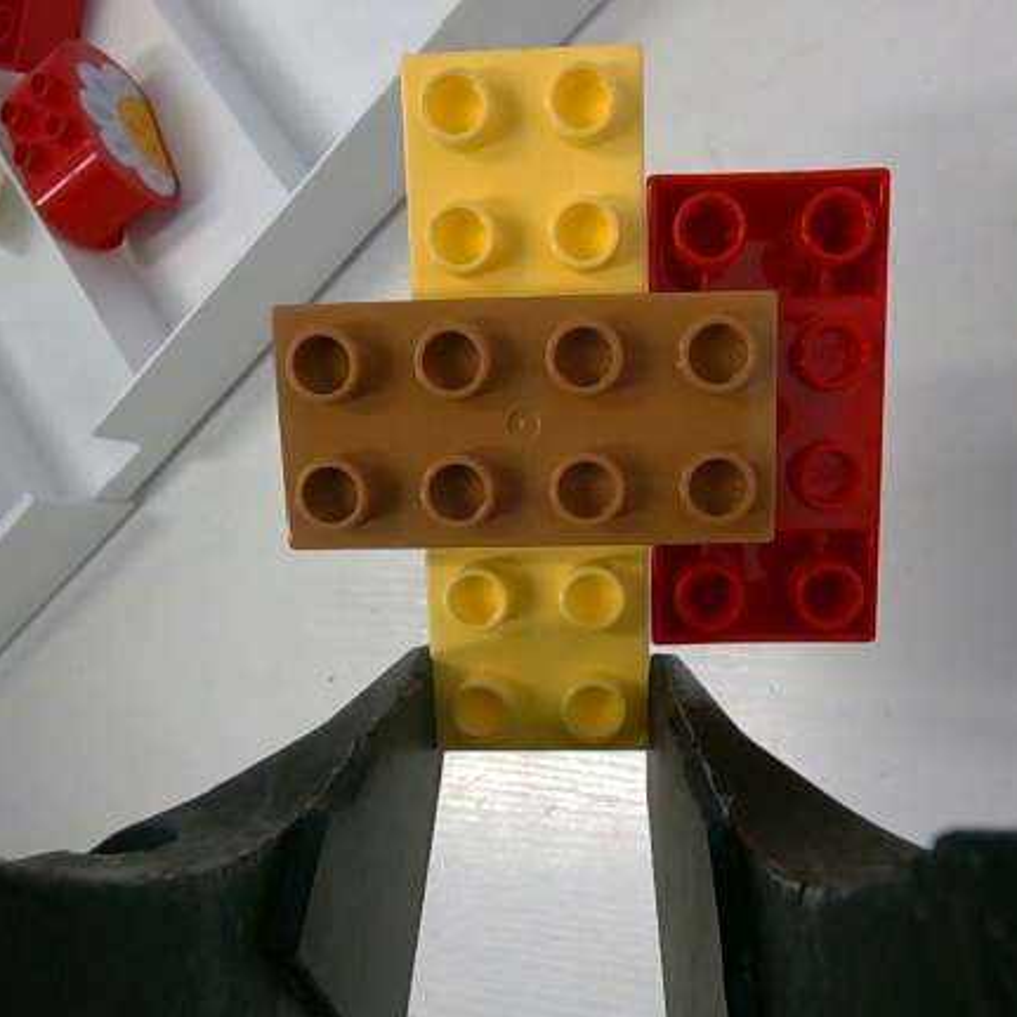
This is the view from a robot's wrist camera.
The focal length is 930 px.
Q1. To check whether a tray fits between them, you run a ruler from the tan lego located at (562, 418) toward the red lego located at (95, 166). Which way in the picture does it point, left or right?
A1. left

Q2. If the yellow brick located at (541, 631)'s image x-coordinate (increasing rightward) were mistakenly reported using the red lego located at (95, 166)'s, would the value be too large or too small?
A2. too small

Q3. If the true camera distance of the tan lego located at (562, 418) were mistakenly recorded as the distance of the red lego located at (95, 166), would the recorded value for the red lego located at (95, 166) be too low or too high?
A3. too low

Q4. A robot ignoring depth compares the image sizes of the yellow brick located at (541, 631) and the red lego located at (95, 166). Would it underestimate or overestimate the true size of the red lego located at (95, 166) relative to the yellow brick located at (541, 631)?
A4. underestimate

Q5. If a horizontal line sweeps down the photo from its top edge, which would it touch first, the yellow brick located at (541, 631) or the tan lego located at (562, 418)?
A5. the tan lego

